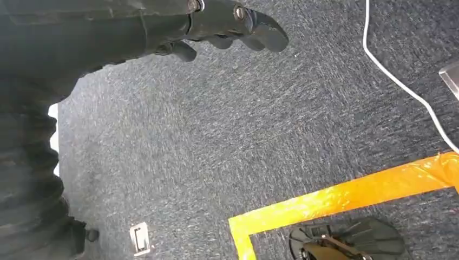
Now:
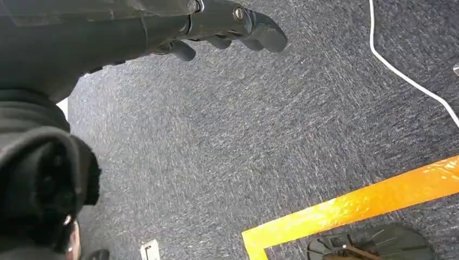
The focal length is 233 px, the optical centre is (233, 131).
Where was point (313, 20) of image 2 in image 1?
[309, 14]
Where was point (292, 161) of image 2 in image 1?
[279, 153]
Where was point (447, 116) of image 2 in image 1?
[428, 119]
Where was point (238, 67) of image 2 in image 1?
[233, 56]
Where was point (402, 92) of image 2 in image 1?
[389, 93]
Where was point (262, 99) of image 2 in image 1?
[254, 90]
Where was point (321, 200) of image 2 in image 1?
[306, 191]
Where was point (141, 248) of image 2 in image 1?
[130, 230]
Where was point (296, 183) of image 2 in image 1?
[283, 175]
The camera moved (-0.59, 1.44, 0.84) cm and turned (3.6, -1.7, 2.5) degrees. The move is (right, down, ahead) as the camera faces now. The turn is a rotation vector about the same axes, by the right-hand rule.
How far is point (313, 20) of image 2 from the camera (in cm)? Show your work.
Match in image 1: (309, 14)
Lens distortion: small
With the camera's turn undone = (309, 14) rotated by (-3.6, 1.7, -2.5) degrees = (310, 28)
Parallax in y = 28 - 20 = 8 px, too small to triangulate
Estimated depth ≈ 62.4 cm
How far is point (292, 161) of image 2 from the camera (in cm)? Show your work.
Match in image 1: (279, 153)
Lens distortion: small
With the camera's turn undone = (279, 153) rotated by (-3.6, 1.7, -2.5) degrees = (288, 166)
Parallax in y = 166 - 161 = 5 px, too small to triangulate
Estimated depth ≈ 62.0 cm
